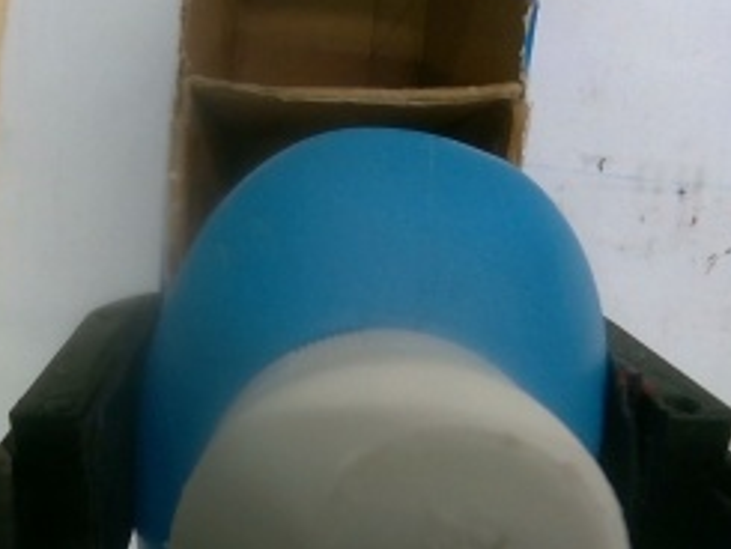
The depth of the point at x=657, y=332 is 383 millimeters.
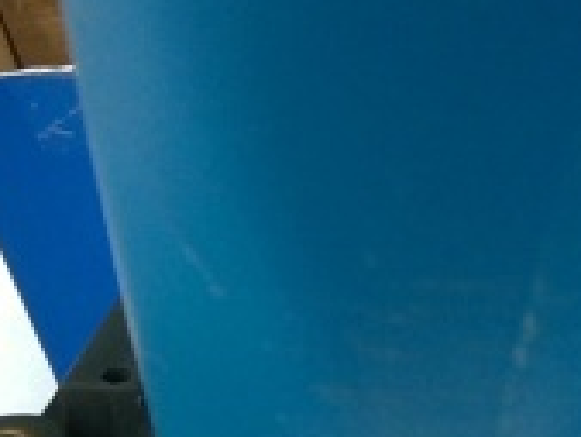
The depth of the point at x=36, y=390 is 317 millimeters.
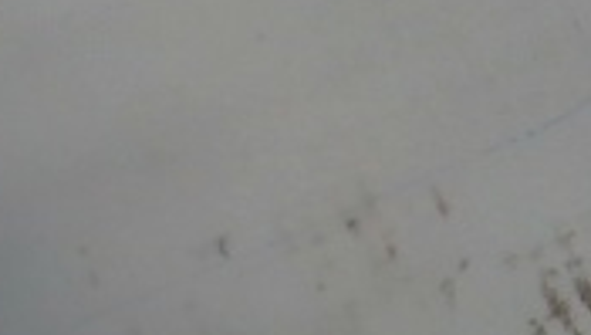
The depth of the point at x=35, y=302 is 258 millimeters.
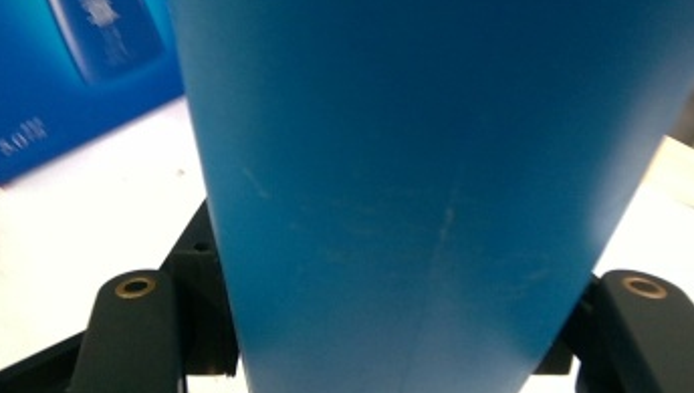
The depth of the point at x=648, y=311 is 67 millimeters.
